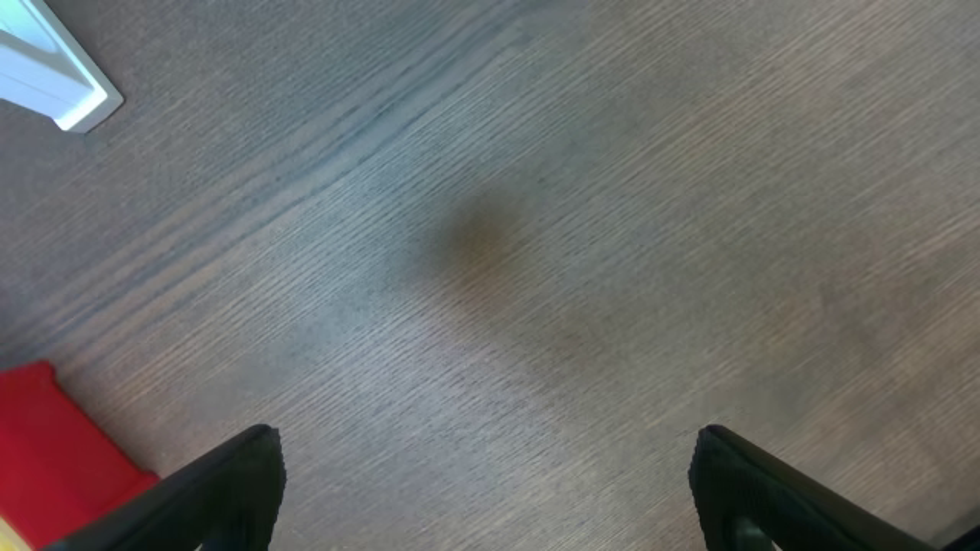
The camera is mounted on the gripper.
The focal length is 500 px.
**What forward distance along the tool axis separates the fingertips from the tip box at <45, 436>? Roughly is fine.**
approximately 0.08 m

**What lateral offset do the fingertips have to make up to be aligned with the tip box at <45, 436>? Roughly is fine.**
0.19 m to the left

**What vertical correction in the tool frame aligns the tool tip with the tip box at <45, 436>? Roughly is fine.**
0.09 m down

